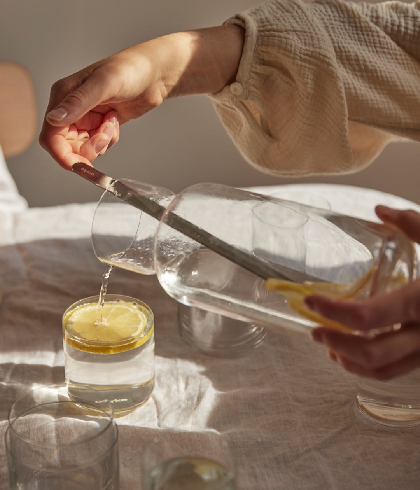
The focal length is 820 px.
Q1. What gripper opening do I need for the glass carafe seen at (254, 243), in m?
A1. 0.094 m

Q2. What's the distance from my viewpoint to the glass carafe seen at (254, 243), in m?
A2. 0.611 m

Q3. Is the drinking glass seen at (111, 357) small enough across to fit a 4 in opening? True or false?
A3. true

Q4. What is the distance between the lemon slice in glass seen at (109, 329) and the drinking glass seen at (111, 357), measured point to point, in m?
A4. 0.026 m

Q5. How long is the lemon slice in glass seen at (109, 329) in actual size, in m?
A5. 0.070 m

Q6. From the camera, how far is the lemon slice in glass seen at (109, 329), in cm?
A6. 65.5 cm

